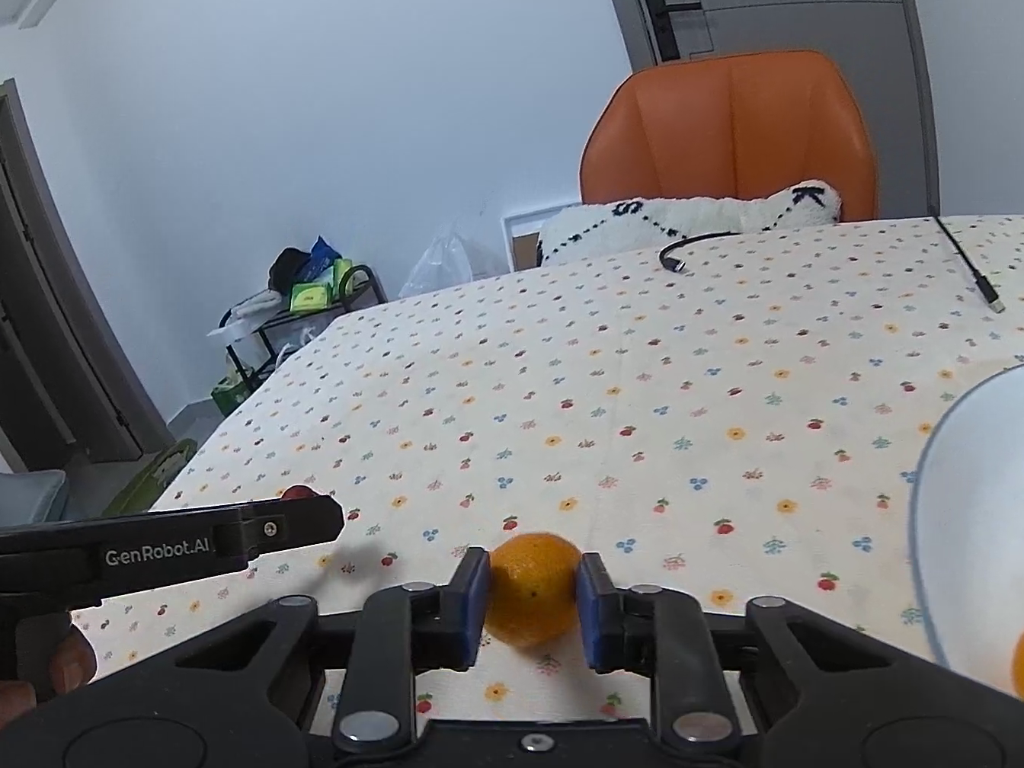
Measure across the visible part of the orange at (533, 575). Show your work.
Actual span: about 3.0 cm
Edges: (529, 646), (536, 532)
Span in the image = sqrt((536 - 529)^2 + (646 - 532)^2) = 114 px
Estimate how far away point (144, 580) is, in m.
0.12
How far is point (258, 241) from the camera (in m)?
1.89
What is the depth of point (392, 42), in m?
1.41
